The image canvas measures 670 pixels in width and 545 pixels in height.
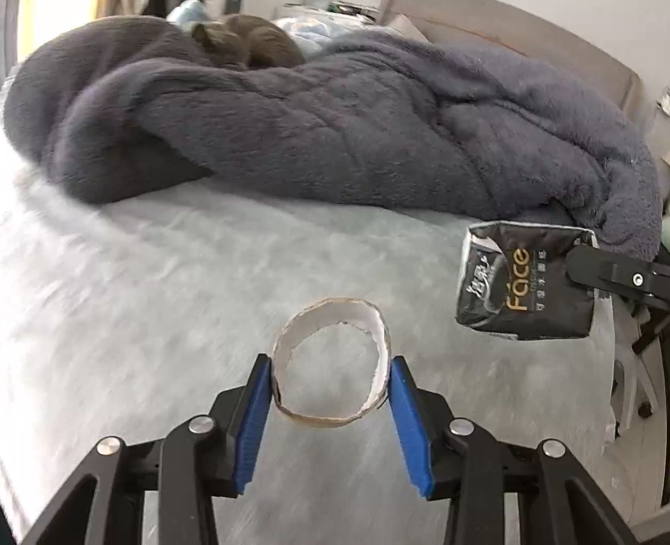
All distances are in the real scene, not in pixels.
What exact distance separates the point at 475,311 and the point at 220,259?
16.5 cm

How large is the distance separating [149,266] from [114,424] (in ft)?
0.36

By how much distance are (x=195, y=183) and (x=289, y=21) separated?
2.535ft

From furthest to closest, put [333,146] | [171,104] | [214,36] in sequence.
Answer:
[214,36] → [333,146] → [171,104]

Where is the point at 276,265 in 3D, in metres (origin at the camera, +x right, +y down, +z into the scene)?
(-0.041, -0.005, 0.225)

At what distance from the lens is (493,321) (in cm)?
14.3

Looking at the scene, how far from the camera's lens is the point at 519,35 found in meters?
1.18

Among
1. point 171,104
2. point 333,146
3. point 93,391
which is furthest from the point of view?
point 333,146

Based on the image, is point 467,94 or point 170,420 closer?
point 170,420

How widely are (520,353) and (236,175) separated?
0.881ft

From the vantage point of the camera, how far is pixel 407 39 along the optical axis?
0.39m

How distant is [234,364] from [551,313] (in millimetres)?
160

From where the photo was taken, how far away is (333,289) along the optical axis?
0.22 metres

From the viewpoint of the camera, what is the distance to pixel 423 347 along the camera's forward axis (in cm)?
19.3

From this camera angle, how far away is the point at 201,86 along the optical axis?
22.0 cm

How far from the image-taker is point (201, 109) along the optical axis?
8.53 inches

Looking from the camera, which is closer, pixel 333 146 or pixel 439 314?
pixel 439 314

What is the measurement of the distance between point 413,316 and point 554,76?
30.9cm

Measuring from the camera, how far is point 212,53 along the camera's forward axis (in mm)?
341

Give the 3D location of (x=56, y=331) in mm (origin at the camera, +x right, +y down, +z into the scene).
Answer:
(-162, 33, 136)

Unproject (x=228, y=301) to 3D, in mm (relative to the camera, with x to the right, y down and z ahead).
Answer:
(-64, 17, 189)

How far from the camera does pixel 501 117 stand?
1.027 ft

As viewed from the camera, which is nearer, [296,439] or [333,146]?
[296,439]
